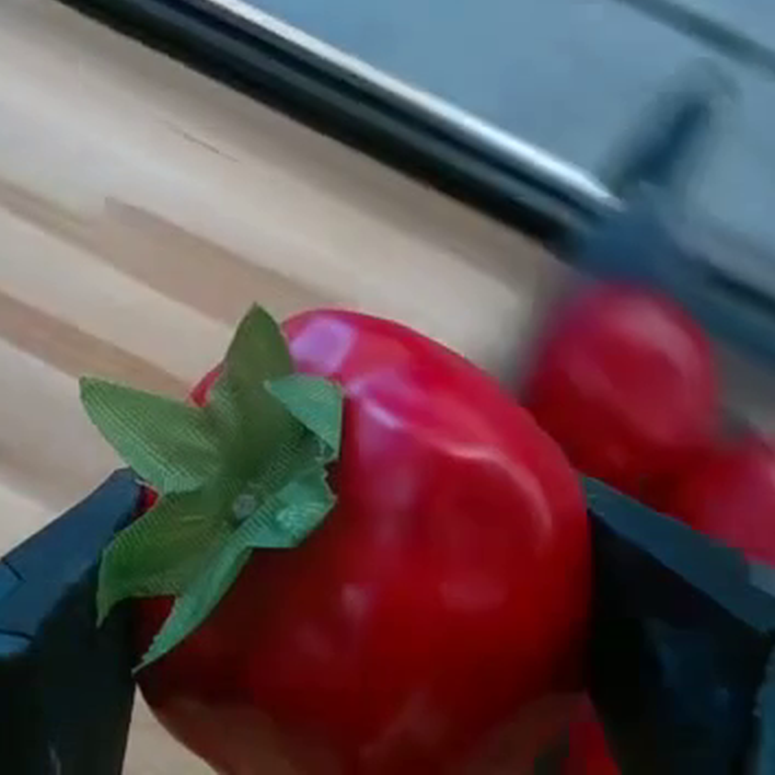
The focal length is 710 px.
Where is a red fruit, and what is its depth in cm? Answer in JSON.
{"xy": [622, 379], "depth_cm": 21.3}
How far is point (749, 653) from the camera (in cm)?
6.3
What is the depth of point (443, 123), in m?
0.293
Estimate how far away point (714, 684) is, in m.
0.068
